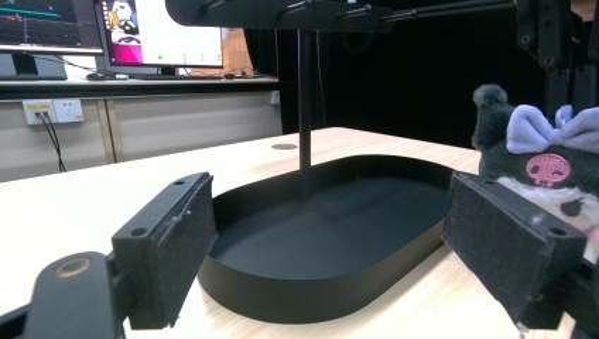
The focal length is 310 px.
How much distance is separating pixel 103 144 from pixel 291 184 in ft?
4.213

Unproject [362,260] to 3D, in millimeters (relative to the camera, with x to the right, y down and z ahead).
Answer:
(48, 69, 233)

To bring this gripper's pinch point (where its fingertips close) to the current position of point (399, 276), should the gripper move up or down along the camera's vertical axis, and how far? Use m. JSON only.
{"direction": "down", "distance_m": 0.065}

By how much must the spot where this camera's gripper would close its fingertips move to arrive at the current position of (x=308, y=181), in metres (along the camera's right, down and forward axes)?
(0.000, 0.005, 0.215)

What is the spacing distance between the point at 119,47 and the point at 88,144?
0.581 m

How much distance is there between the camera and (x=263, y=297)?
0.171 m

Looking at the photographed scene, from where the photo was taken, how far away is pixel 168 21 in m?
1.615

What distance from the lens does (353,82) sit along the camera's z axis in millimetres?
1347

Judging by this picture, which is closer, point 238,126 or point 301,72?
point 301,72

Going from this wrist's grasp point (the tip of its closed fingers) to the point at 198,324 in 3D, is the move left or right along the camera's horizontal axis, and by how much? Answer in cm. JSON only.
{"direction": "left", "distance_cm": 6.8}

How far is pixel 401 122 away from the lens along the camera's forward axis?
113.7 cm

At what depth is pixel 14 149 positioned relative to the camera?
3.662ft

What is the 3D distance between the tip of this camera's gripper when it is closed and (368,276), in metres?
0.090

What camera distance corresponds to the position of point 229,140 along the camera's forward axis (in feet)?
5.416

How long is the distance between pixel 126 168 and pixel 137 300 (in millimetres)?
447

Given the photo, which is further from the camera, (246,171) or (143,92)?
(143,92)

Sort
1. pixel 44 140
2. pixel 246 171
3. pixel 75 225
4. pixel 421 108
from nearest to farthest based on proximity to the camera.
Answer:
pixel 75 225 < pixel 246 171 < pixel 421 108 < pixel 44 140

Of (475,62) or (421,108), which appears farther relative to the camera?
(421,108)

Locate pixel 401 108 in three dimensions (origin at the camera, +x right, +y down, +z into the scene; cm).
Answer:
(37.6, -22.7, 112.7)

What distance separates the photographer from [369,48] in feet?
4.063

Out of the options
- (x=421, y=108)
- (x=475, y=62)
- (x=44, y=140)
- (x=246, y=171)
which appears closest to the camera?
(x=246, y=171)

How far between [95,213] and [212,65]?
1.661m

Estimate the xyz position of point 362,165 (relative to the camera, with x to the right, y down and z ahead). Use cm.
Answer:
(8.2, -0.5, 40.0)

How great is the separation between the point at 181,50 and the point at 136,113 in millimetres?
545

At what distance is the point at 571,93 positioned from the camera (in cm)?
19.2

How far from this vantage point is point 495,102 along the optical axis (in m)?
0.198

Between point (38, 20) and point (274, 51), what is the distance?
1080mm
